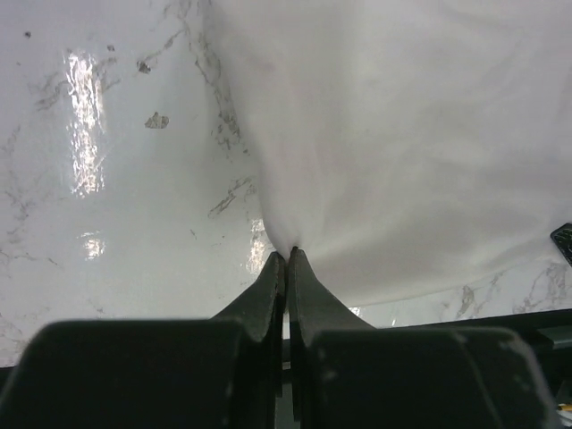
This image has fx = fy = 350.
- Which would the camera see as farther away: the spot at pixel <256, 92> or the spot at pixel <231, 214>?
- The spot at pixel <231, 214>
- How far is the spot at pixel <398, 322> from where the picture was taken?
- 27.2 cm
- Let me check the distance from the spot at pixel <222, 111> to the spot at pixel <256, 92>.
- 2.0 cm
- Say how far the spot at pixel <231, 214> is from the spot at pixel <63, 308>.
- 10.4 cm
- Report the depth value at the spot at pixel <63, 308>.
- 18.8 cm
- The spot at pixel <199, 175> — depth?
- 18.5 cm
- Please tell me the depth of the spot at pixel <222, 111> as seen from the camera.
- 17.7 cm
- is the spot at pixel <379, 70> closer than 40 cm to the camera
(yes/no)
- Yes
